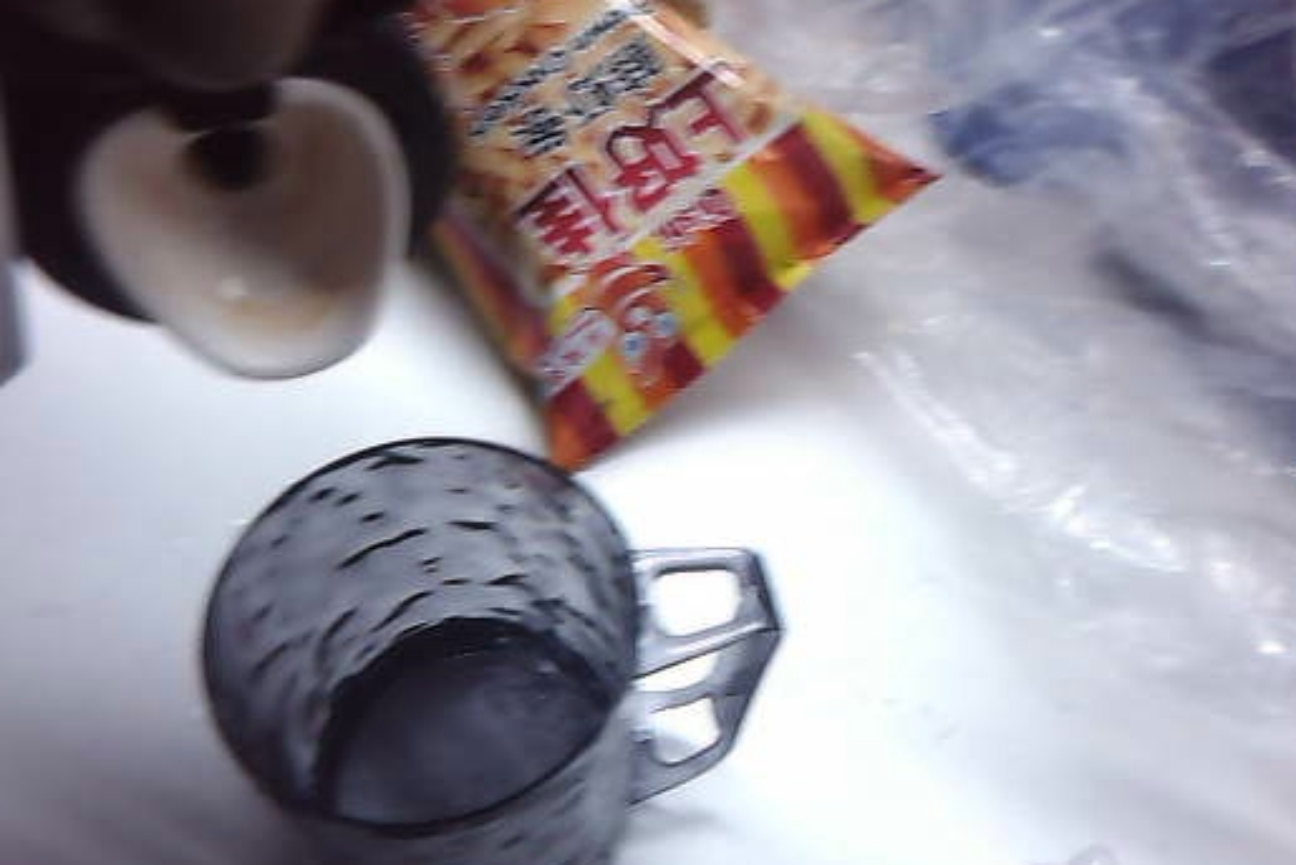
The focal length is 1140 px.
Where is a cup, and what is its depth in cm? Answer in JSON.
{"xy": [437, 631], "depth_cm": 27.6}
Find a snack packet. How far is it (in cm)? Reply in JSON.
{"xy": [649, 192], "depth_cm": 32.4}
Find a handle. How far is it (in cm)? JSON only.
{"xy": [740, 644], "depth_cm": 23.6}
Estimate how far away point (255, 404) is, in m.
0.343
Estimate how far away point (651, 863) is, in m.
0.273
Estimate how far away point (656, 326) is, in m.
0.327
